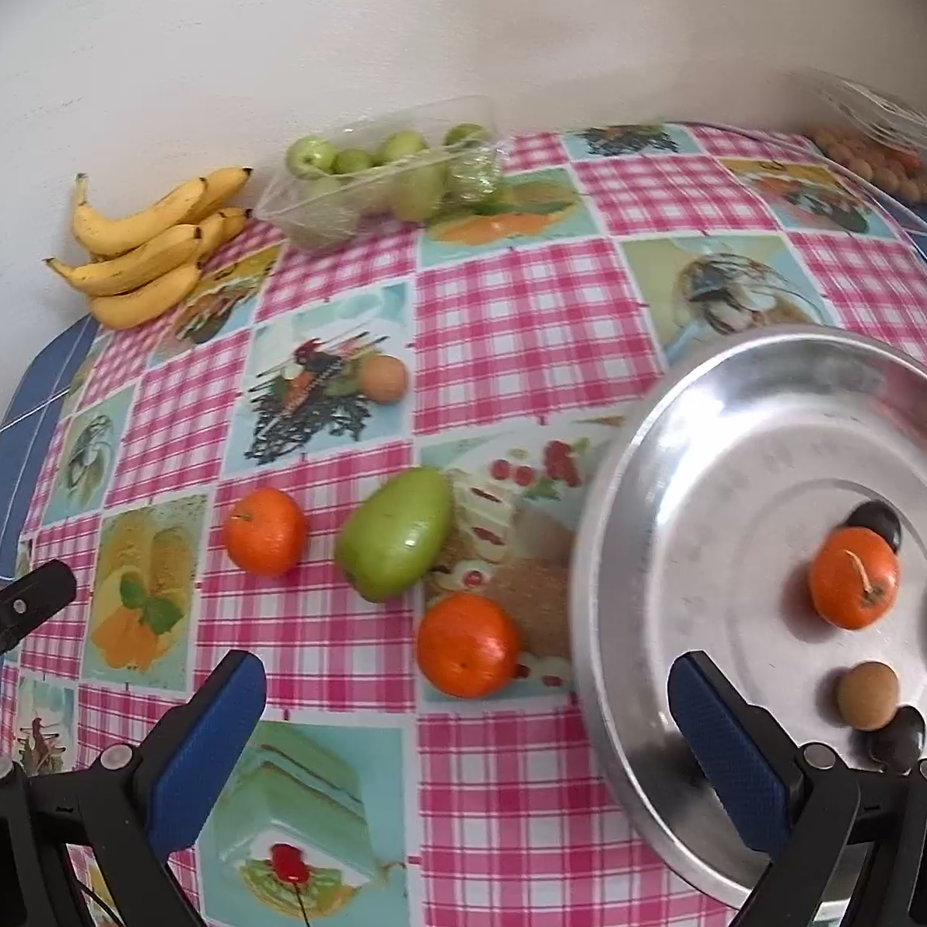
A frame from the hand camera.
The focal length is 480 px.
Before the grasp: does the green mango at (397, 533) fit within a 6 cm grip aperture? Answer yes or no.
yes

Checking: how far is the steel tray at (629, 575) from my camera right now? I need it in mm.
164 mm

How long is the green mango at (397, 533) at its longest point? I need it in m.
0.055 m

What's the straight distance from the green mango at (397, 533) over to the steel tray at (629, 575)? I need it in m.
0.086 m

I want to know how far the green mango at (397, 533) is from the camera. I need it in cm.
17.4 cm

